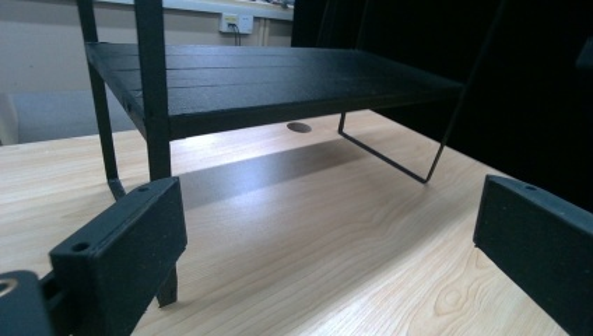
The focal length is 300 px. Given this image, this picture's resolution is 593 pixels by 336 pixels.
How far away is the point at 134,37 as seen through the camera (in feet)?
4.76

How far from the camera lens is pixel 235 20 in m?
1.80

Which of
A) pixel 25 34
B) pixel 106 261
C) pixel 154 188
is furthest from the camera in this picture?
pixel 25 34

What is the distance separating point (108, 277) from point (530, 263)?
10.3cm

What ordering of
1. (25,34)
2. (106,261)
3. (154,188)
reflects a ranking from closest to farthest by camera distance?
(106,261), (154,188), (25,34)

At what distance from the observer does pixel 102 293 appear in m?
0.06

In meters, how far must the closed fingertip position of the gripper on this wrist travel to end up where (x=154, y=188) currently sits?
0.06

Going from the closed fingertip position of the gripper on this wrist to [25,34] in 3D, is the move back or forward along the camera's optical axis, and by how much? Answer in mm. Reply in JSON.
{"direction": "forward", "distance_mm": 1098}

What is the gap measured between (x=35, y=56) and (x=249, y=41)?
108.3 cm

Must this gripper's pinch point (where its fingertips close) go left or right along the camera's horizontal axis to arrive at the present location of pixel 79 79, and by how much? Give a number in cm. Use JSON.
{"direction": "left", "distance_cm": 101.4}

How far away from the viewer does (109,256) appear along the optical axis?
6.3cm

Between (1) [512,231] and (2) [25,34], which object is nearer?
(1) [512,231]

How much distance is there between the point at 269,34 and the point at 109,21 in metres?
0.90

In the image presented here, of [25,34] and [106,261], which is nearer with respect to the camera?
[106,261]

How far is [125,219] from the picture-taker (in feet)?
0.23

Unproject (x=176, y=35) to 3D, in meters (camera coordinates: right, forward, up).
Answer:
(-0.630, 1.588, 0.696)

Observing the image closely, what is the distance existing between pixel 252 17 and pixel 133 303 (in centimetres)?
203.4

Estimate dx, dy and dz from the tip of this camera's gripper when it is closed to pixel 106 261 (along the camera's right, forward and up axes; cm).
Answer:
(-4.9, -5.1, -1.2)

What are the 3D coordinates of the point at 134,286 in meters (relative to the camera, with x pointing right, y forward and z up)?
(-0.038, 0.072, -0.028)

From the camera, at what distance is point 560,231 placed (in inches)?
2.84

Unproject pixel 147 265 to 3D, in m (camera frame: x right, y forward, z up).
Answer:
(-0.038, 0.077, -0.025)

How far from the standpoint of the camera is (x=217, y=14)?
67.04 inches

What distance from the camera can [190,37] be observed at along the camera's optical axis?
1.65m

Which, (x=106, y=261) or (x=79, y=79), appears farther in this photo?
(x=79, y=79)

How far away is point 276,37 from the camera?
1961mm

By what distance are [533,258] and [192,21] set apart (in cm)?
184.5
